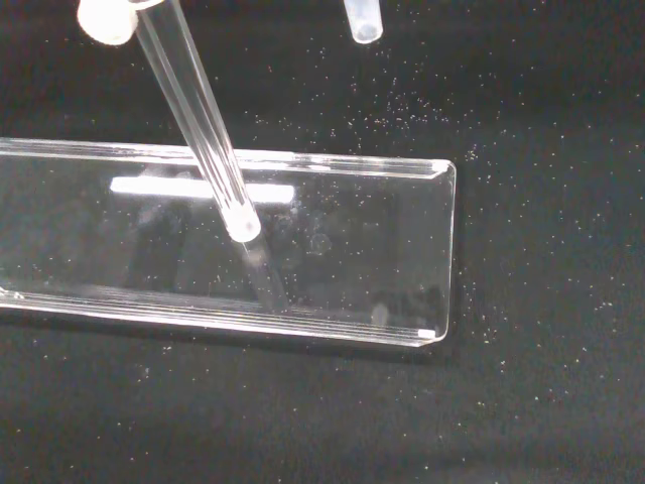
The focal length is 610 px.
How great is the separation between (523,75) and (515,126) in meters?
0.038

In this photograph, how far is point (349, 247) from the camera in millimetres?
293

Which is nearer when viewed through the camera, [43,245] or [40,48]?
[43,245]

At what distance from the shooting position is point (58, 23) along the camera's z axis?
406 mm

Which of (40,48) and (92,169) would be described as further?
(40,48)

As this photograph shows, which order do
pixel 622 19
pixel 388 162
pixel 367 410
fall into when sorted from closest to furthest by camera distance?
1. pixel 367 410
2. pixel 388 162
3. pixel 622 19

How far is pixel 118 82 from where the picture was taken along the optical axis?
37.3 cm

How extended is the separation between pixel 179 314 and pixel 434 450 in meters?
0.127

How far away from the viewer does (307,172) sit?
0.319m

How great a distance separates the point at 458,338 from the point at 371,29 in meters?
0.138

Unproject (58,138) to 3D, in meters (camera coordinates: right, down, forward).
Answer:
(-0.151, -0.060, 0.354)

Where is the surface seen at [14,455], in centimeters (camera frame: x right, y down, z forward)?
(-13.1, 9.0, 26.2)

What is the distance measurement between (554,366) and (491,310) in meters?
0.035

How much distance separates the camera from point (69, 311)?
0.961ft

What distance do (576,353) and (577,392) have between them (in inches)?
0.67

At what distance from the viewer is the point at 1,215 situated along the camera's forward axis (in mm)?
323

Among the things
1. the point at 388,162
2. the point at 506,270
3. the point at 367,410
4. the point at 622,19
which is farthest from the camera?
the point at 622,19

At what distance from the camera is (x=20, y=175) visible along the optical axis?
33.6 centimetres

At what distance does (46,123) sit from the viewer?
1.183ft

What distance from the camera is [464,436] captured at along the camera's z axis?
248 mm

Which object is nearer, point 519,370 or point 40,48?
point 519,370

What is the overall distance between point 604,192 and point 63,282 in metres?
0.264

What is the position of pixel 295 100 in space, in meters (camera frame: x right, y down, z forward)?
(-0.017, -0.082, 0.352)
